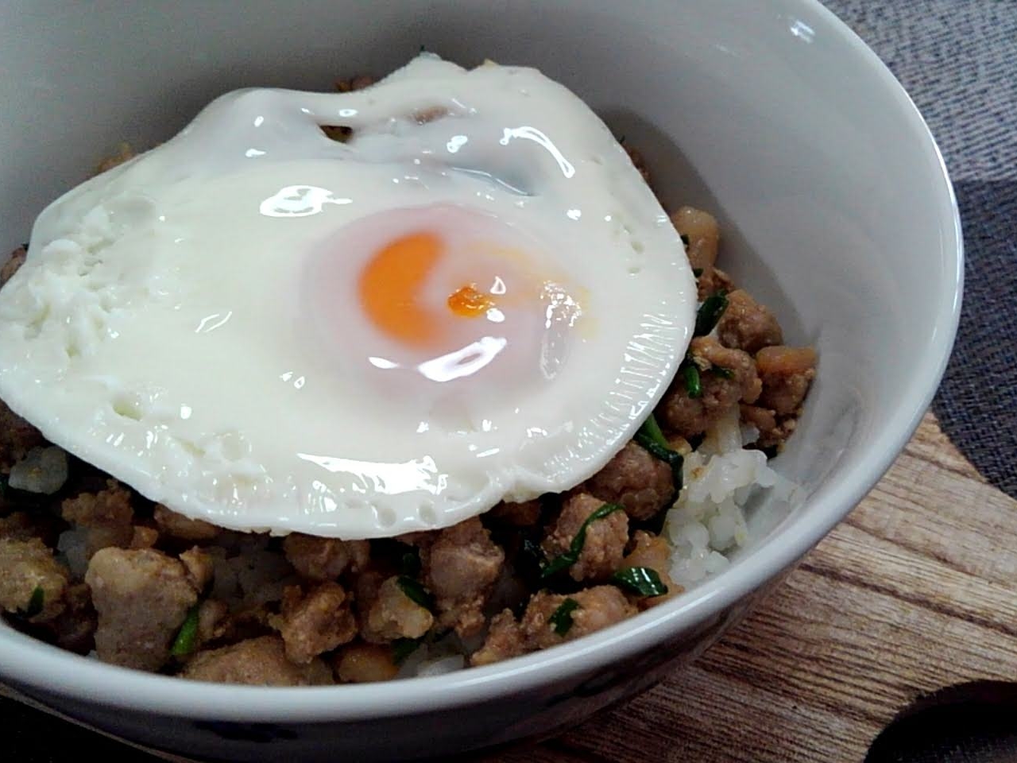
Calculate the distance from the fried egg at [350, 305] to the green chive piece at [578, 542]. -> 4.8 centimetres
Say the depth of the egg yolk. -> 20.5 centimetres
